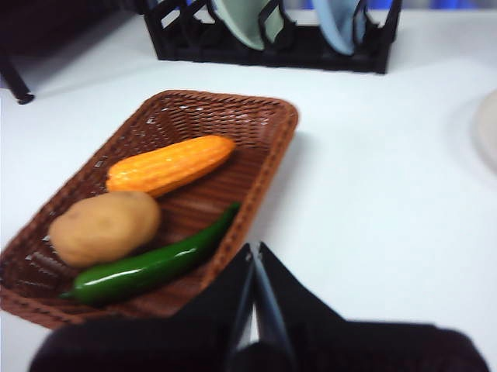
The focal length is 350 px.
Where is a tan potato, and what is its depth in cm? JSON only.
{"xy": [103, 227], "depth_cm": 28.9}
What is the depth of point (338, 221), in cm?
35.7
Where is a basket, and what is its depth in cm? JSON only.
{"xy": [264, 132], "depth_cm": 41.9}
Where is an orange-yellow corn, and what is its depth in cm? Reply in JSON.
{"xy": [171, 164], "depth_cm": 36.2}
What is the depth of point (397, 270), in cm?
31.1
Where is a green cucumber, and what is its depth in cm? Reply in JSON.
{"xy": [151, 267], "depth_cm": 29.1}
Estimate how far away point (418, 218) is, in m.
0.346
